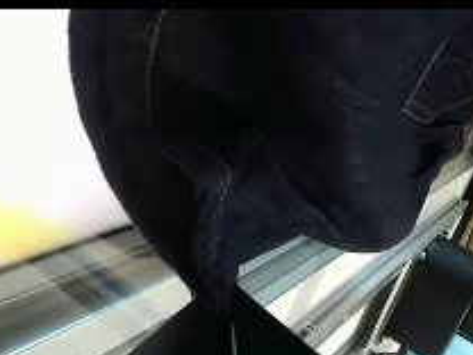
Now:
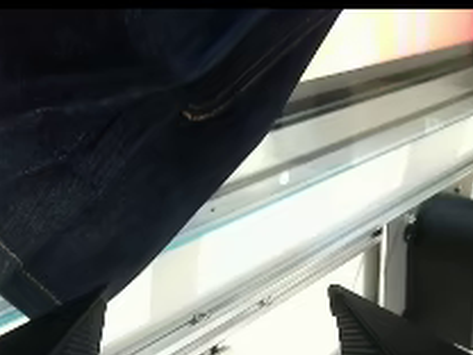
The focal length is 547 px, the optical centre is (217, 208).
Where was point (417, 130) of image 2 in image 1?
[445, 183]
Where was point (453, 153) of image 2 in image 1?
[449, 201]
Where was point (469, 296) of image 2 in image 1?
[452, 327]
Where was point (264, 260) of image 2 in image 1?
[346, 284]
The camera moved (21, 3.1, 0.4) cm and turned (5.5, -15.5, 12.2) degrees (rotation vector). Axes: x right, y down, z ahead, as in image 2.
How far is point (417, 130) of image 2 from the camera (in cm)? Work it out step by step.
Same point in image 1: (445, 183)
Lens distortion: small
Corrected for the turn = (445, 183) rotated by (-5.5, 15.5, -12.2) degrees = (636, 163)
Parallax in x = 636 - 417 = 219 px
Pixels from centre = 636 - 217 = 419 px
Depth = (focal length · move right - pixels from centre · move ahead) / parallax = (547 · 21 - 419 · 0.4) / 219 = (11487 - 167.6) / 219 = 11319.4 / 219 = 51.7 cm
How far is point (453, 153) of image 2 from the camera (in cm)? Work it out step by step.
Same point in image 1: (449, 201)
Lens distortion: small
Corrected for the turn = (449, 201) rotated by (-5.5, 15.5, -12.2) degrees = (648, 182)
Parallax in x = 648 - 453 = 195 px
Pixels from centre = 648 - 217 = 431 px
Depth = (focal length · move right - pixels from centre · move ahead) / parallax = (547 · 21 - 431 · 0.4) / 195 = (11487 - 172.4) / 195 = 11314.6 / 195 = 58.0 cm
